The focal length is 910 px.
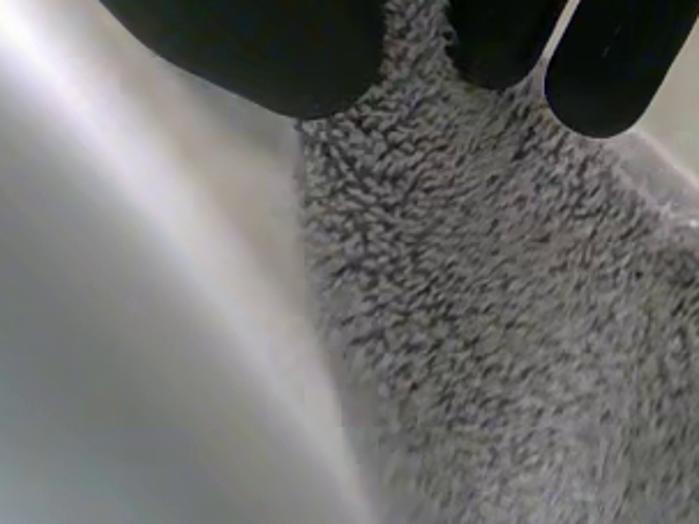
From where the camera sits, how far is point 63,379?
44.2 centimetres

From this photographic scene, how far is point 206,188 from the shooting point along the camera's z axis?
715 millimetres

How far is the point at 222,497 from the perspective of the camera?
472 mm

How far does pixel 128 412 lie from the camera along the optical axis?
46.3 cm

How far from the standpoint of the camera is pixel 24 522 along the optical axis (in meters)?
0.364

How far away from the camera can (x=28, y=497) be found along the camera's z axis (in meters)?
0.376
